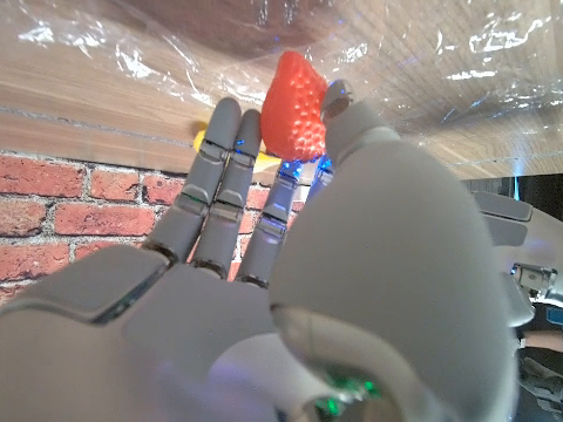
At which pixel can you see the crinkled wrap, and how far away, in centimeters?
(128,47), 15.2 centimeters

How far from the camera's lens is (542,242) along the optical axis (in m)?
0.229

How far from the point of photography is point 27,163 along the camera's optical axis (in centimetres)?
44.9

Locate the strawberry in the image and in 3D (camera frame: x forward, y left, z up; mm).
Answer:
(293, 106), at (125, -6, 46)

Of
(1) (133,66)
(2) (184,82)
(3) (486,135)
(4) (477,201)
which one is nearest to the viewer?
(1) (133,66)

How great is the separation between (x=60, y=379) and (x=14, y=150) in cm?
56.4

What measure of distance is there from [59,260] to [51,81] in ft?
1.376

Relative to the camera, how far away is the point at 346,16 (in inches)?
5.03

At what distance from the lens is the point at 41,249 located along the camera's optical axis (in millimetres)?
463

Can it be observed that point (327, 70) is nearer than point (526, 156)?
Yes

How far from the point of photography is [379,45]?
149 mm

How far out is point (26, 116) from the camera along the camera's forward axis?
0.876 feet

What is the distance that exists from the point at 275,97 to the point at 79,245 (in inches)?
21.86

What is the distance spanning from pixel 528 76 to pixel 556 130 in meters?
0.161

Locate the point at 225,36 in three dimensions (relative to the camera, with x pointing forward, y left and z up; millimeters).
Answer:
(143, 30, 87)

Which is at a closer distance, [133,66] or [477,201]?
[133,66]

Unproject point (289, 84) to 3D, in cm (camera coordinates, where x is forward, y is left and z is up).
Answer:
(12.4, -0.3, 5.4)

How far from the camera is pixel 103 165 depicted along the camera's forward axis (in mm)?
528

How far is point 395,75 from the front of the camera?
179 millimetres
